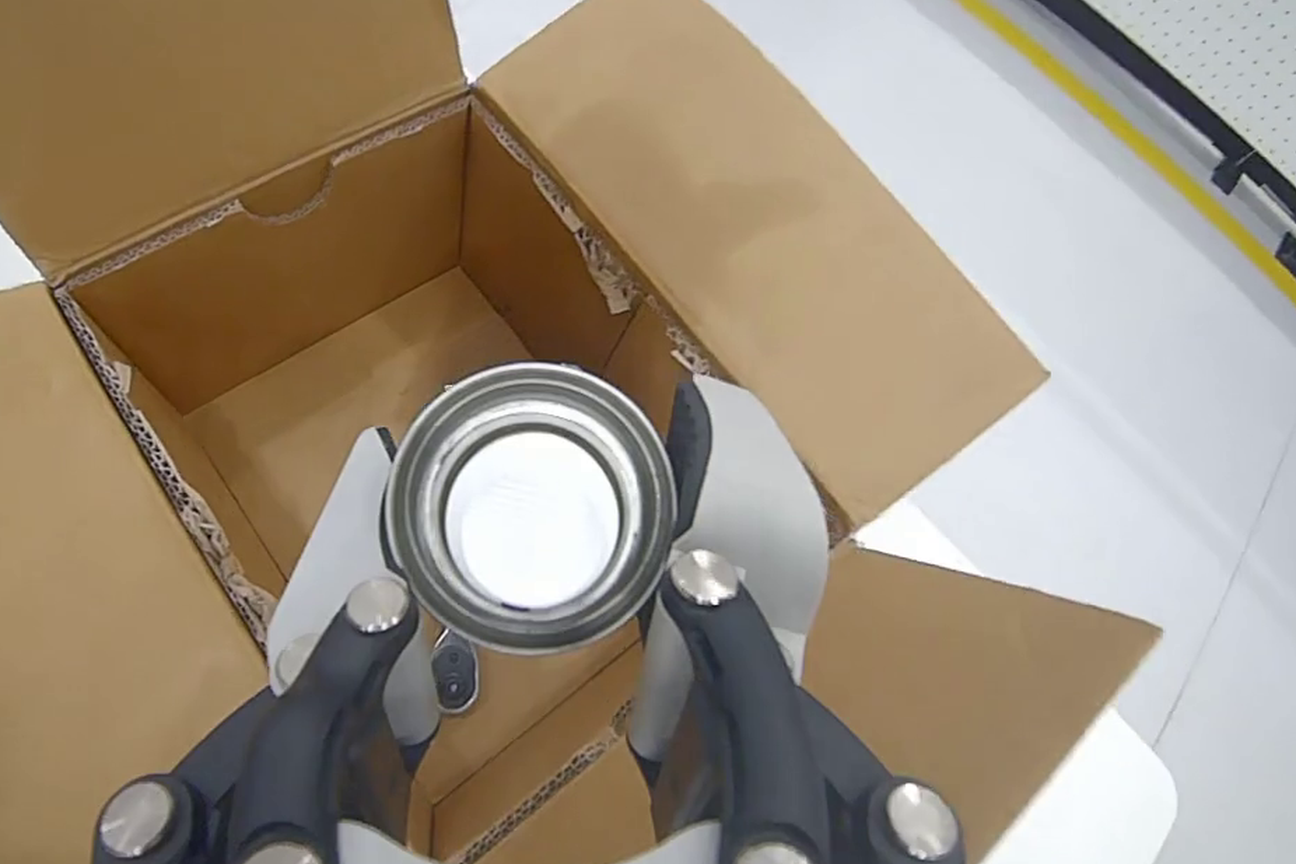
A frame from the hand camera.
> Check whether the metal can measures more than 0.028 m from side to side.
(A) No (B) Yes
B
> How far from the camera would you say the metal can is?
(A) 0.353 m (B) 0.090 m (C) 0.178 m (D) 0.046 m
B
